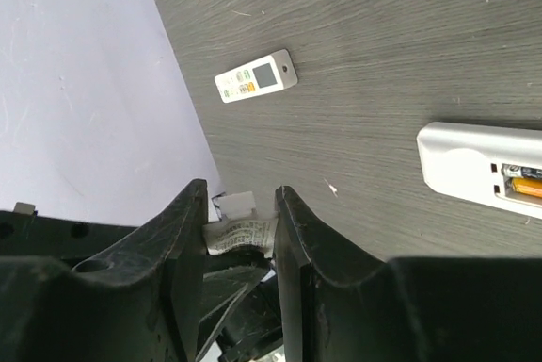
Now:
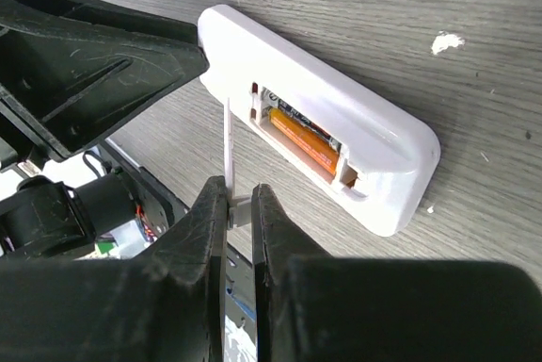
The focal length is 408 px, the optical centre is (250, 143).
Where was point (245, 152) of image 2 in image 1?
[468, 222]
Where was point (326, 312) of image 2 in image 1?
on the gripper
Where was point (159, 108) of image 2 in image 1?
[354, 198]
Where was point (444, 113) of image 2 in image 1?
out of view
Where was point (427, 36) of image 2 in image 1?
out of view
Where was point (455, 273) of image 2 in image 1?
on the gripper
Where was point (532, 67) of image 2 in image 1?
out of view
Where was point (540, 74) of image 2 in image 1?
out of view
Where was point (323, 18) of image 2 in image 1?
out of view
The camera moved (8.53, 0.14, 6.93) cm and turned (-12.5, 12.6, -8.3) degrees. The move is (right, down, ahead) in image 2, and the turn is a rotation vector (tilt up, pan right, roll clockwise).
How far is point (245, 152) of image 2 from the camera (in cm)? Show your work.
Same point in image 1: (468, 222)
Lens distortion: small
Corrected for the turn = (468, 222) rotated by (12.5, -12.6, 8.3) degrees = (354, 151)
Parallax in x = 354 − 245 = 109 px
Pixels from centre = 354 − 250 = 104 px
Depth = (focal length × move right − pixels from centre × move ahead) / parallax = (408 × 8.53 − 104 × 6.93) / 109 = (3480.24 − 720.72) / 109 = 2759.52 / 109 = 25.3 cm
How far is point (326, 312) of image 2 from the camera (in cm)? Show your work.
Same point in image 1: it moves with the camera, so can't triangulate
Depth ≈ 3.1 cm
